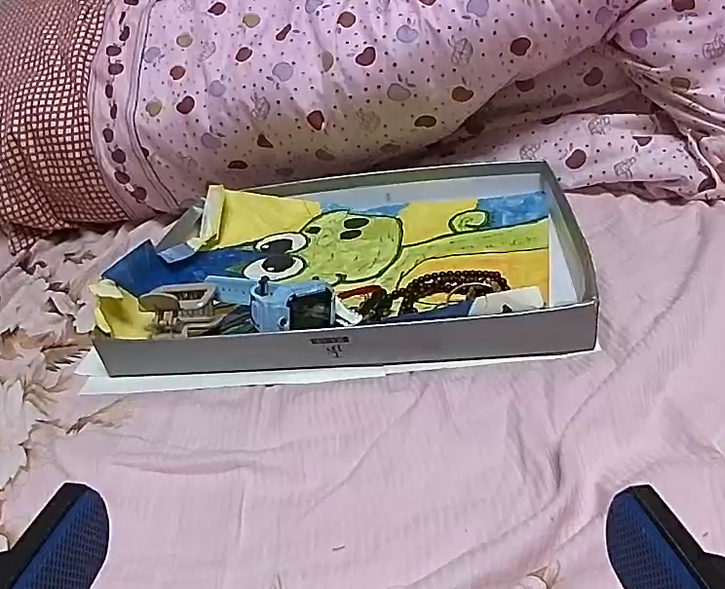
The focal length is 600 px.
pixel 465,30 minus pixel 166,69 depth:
-106 millimetres.
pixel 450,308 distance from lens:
345 millimetres.
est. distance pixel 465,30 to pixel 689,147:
225 millimetres.
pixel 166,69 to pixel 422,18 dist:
272 millimetres.
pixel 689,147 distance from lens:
470 millimetres.
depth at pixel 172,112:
559 millimetres.
